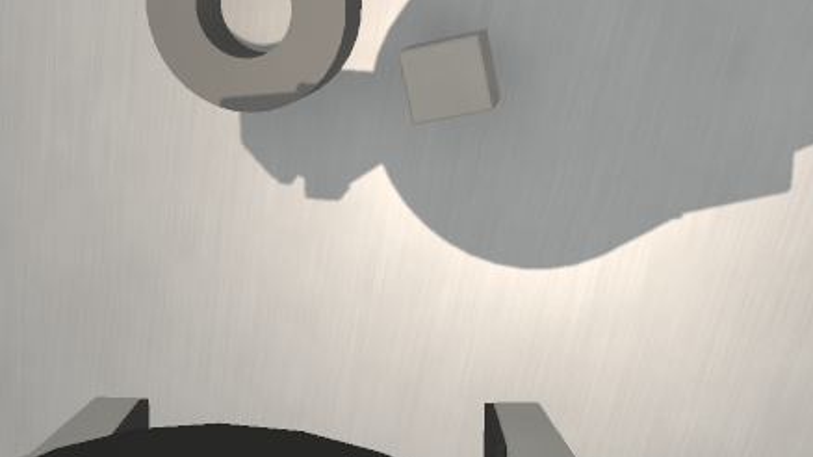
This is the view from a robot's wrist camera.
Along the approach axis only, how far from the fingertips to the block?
10.0 centimeters ahead.
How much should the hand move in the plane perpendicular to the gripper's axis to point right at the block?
3.1 centimeters to the right and 6.6 centimeters up in the gripper's frame.
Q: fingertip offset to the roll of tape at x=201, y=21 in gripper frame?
Go 4.7 centimeters to the left, 8.4 centimeters up and 12.3 centimeters forward.
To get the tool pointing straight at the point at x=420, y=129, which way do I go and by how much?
Jog 2.3 centimeters to the right and 4.9 centimeters up.
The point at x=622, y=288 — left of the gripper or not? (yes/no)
No.
